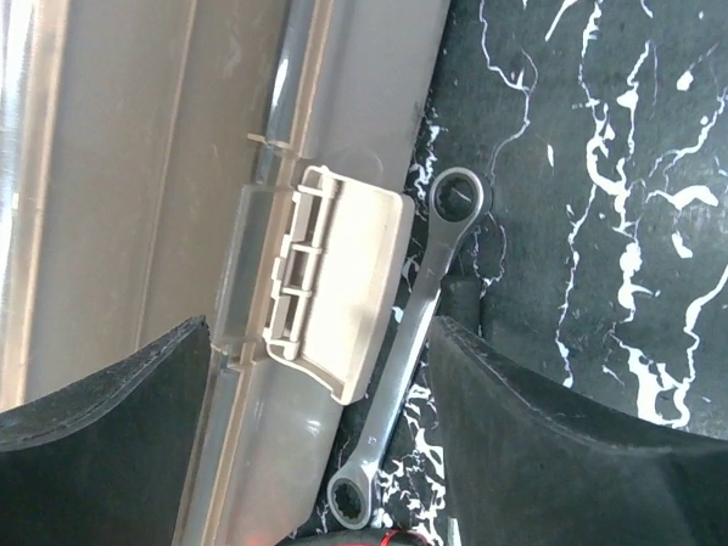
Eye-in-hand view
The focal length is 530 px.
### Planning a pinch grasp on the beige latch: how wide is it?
4.9 cm

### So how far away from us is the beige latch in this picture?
22.2 cm

